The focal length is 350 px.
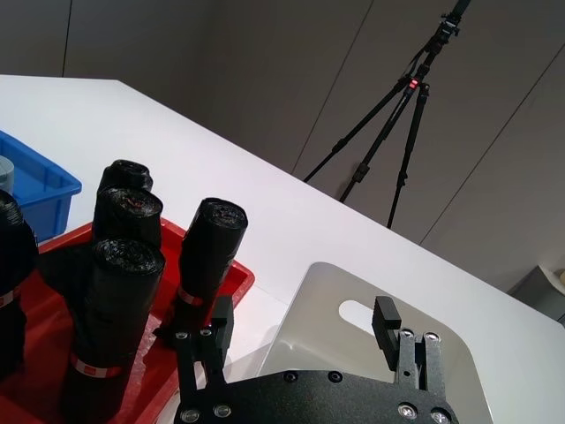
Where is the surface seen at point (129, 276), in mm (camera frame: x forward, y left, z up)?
(207, 93, -37)

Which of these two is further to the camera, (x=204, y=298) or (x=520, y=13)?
(x=520, y=13)

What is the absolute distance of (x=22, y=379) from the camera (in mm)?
287

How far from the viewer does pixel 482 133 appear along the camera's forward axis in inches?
97.13

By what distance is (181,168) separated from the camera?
2.513 feet

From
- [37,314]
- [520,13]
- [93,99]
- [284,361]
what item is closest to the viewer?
[37,314]

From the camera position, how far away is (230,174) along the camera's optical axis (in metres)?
0.839

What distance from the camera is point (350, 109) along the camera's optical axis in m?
2.712

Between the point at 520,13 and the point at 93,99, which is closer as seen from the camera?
the point at 93,99

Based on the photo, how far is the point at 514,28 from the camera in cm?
221.2

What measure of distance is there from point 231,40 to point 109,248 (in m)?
2.841

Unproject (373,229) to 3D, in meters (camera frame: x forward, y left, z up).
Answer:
(0.936, -0.242, -0.040)

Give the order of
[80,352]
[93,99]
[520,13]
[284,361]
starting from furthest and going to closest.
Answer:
[520,13]
[93,99]
[284,361]
[80,352]

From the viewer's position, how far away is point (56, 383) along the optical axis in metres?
0.294

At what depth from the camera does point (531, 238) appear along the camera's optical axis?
8.231 feet

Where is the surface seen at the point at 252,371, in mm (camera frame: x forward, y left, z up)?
(392, 36, -178)

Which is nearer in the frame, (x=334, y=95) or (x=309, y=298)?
(x=309, y=298)

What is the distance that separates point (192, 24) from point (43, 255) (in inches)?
91.45

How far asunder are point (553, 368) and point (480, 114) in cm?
214.5

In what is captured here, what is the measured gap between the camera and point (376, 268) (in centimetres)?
76.6

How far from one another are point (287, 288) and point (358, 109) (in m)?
2.399

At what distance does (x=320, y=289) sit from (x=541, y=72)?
2.636 meters

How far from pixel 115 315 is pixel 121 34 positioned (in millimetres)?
1936
